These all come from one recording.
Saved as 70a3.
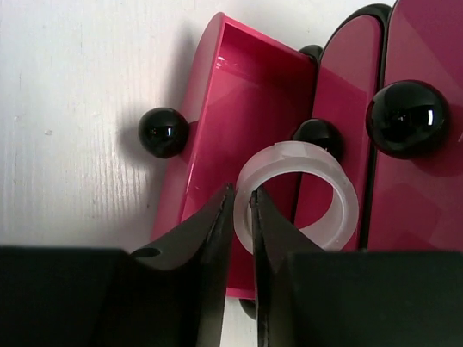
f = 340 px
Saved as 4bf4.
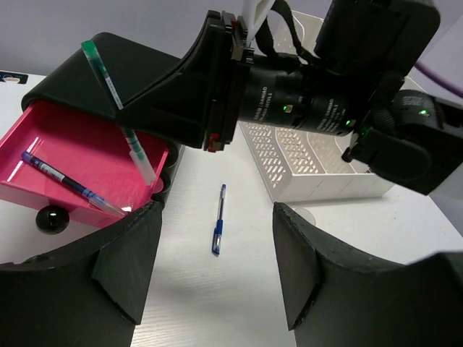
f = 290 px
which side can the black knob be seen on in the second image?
left
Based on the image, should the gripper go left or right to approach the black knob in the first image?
right
